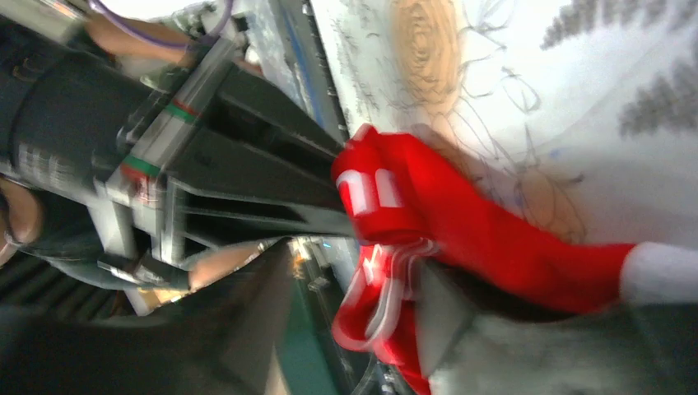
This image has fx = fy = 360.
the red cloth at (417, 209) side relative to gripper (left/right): Right.
